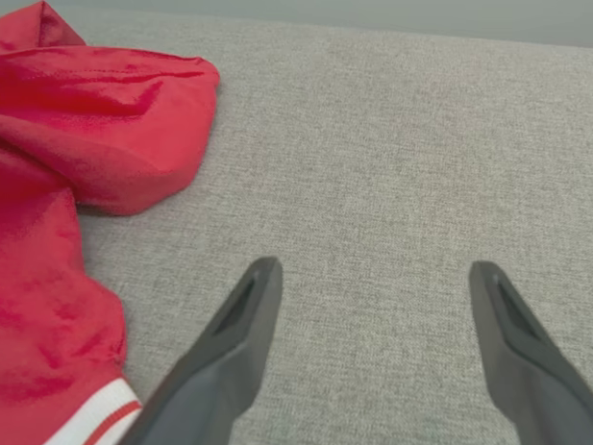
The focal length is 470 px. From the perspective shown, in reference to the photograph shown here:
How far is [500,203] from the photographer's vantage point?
0.690 feet

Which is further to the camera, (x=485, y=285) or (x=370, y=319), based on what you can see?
(x=370, y=319)

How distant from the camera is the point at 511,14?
0.493 m

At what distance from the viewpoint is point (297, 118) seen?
261 millimetres

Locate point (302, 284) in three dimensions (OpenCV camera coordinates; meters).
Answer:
(0.003, 0.025, 0.189)

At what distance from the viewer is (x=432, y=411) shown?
0.153 m

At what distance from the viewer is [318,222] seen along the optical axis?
8.25 inches

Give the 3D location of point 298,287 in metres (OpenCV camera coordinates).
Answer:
(0.001, 0.026, 0.188)

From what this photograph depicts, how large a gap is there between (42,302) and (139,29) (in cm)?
25.1

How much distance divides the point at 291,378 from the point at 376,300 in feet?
0.144

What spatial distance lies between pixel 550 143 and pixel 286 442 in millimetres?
198

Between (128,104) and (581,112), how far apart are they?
0.833 feet

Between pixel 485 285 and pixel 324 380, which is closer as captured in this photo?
pixel 485 285

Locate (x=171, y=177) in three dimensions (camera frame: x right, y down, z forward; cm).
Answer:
(-5.5, -2.0, 22.0)

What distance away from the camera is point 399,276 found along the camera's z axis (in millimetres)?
188

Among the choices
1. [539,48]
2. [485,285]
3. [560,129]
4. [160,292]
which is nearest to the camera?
[485,285]

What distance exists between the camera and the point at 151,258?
0.204m

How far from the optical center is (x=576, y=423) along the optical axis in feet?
0.209

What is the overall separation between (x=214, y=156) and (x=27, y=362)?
122 millimetres

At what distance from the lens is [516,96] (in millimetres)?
270

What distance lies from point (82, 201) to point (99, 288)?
47mm

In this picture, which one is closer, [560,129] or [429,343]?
[429,343]

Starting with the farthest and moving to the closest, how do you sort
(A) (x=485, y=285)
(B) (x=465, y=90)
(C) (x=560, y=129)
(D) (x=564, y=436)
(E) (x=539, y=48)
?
1. (E) (x=539, y=48)
2. (B) (x=465, y=90)
3. (C) (x=560, y=129)
4. (A) (x=485, y=285)
5. (D) (x=564, y=436)
